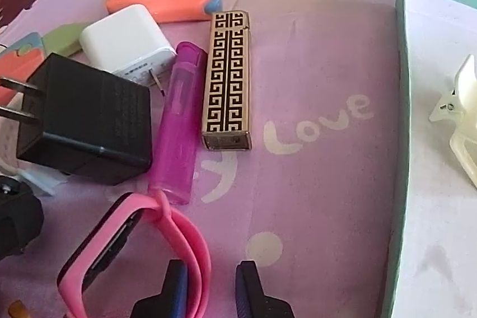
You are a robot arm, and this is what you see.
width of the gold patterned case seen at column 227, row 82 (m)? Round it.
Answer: Approximately 0.02 m.
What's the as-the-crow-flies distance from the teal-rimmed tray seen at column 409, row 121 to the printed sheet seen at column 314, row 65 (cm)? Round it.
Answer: approx 7 cm
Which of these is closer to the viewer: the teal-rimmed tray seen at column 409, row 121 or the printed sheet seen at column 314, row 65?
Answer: The teal-rimmed tray is nearer the lens.
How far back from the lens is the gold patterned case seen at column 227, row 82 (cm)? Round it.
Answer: The depth is 15 cm.
